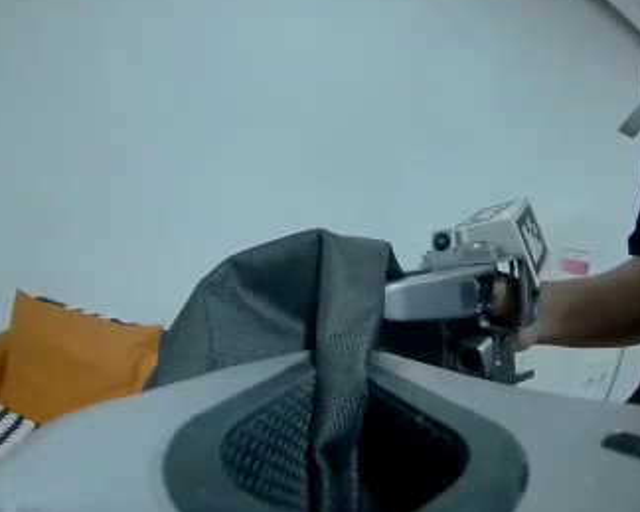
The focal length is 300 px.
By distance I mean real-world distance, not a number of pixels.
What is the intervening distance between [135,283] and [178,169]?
1.353ft

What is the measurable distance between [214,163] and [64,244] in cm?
61.2

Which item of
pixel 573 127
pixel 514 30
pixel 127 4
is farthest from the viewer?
pixel 573 127

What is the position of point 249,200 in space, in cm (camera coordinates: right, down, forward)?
(-22.9, -17.6, 94.0)

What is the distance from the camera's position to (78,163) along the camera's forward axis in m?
0.827

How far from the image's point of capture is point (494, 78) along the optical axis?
0.986 meters

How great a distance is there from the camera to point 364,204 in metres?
0.998

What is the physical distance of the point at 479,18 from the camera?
0.931 m

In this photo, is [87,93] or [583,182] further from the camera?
[583,182]

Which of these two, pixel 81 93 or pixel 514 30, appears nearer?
pixel 81 93

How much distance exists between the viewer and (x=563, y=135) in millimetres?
1083

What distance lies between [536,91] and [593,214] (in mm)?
708

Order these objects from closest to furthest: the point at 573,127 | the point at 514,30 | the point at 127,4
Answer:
the point at 127,4, the point at 514,30, the point at 573,127

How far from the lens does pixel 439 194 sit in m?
1.033

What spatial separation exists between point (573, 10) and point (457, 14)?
922mm

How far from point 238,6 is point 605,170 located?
6.304 feet

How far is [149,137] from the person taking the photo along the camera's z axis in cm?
85.4

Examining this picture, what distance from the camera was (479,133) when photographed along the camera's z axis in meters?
1.016

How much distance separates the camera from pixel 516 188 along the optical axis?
3.544 ft

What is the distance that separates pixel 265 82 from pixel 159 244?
0.645m

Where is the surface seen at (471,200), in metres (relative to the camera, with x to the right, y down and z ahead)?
(0.586, -0.202, 1.057)

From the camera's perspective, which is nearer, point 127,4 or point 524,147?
point 127,4

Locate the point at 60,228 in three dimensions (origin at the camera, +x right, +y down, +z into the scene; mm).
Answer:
(-900, -63, 853)
